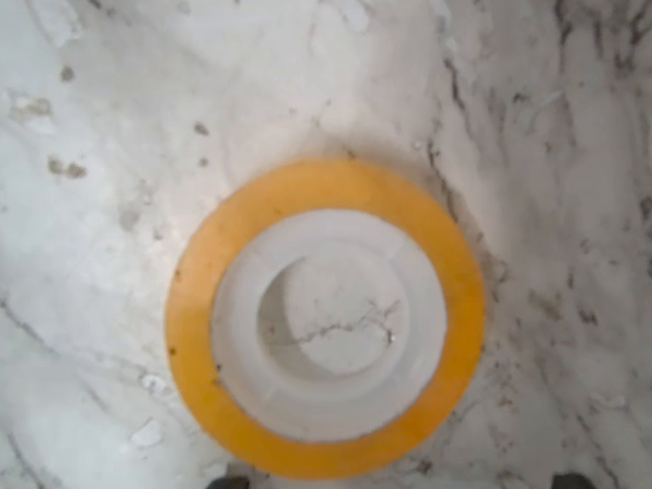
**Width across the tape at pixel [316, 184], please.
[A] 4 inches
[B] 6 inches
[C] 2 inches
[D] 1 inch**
[C] 2 inches

